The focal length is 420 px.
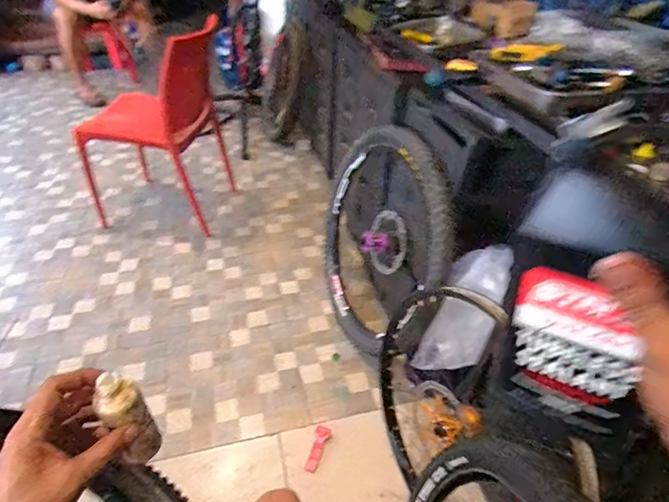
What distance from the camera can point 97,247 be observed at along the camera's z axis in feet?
5.687

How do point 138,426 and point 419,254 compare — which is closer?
point 138,426

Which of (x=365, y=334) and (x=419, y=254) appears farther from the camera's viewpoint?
(x=365, y=334)

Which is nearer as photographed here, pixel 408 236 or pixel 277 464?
pixel 277 464

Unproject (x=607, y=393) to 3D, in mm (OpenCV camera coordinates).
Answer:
(194, 101, 299)

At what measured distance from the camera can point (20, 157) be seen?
2316 mm

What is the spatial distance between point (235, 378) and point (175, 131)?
967 mm

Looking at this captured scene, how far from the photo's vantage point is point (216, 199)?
2.043m

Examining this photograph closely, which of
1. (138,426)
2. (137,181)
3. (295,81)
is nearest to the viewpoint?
(138,426)

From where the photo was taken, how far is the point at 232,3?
7.569 ft

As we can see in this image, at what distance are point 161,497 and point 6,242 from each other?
1423mm

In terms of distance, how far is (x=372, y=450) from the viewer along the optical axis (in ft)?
3.748

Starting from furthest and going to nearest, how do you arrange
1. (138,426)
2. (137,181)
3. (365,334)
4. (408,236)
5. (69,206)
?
1. (137,181)
2. (69,206)
3. (365,334)
4. (408,236)
5. (138,426)

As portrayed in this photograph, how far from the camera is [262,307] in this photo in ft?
5.080

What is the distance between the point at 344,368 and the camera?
1.377m

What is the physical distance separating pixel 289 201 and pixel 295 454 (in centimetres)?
129.2

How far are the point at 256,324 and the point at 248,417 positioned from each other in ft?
1.148

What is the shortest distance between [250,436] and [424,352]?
53.7cm

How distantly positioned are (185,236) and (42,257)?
21.99 inches

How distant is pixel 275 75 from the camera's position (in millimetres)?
2676

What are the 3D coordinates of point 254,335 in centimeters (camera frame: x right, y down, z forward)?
(-27.8, 29.3, 146.0)

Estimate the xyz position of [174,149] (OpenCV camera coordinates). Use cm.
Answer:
(-63.0, -39.9, 165.3)

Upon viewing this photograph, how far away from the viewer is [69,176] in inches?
86.26
